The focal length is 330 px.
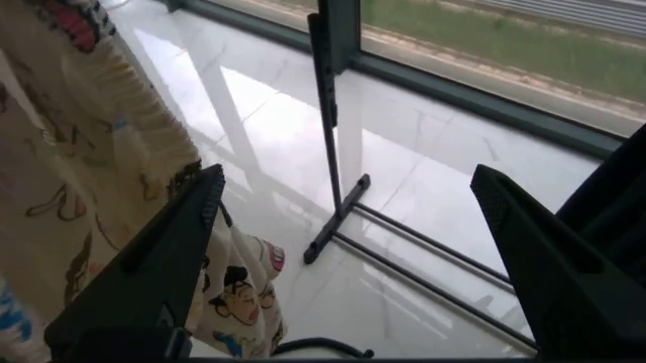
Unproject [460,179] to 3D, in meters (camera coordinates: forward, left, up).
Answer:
(1.021, -0.437, 0.004)

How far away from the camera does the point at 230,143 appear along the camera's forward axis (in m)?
1.180

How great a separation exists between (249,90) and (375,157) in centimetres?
59.2

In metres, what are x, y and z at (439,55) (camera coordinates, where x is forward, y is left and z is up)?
(1.189, -0.432, 0.458)

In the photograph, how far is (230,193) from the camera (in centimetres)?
108.0

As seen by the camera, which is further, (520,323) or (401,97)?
(401,97)

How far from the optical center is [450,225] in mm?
953

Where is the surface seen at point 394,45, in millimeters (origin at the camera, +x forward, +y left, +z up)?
(1265, -283, 525)

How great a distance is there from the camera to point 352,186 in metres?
1.067

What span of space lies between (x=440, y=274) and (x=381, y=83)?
757 mm

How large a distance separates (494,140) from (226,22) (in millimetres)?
1334

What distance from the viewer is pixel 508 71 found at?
107.9cm

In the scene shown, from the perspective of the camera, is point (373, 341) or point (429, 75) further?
point (429, 75)

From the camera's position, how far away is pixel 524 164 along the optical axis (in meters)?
1.004

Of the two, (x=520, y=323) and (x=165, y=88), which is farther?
(x=165, y=88)

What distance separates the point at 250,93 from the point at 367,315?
3.046ft

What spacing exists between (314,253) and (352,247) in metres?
0.116

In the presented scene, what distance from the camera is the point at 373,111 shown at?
3.994ft

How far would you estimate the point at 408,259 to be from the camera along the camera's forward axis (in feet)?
3.033

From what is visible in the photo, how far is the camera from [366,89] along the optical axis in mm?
1275

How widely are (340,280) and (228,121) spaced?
720mm
